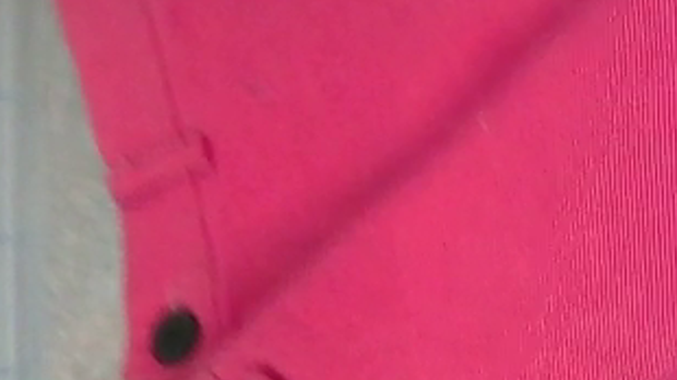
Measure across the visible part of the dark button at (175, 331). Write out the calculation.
Actual span ≈ 2.0 cm
Endpoints: (175, 309), (175, 363)
Apparent span = 363 - 309 = 54 px
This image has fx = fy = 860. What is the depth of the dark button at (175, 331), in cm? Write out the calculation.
Distance from the camera = focal length · actual span / apparent span = 860 · 2.0 / 54 = 31.9 cm
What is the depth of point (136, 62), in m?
0.328
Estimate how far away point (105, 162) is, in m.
0.336
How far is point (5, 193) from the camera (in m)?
0.424
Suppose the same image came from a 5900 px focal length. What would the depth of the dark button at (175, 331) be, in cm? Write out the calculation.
Distance from the camera = focal length · actual span / apparent span = 5900 · 2.0 / 54 = 218.5 cm
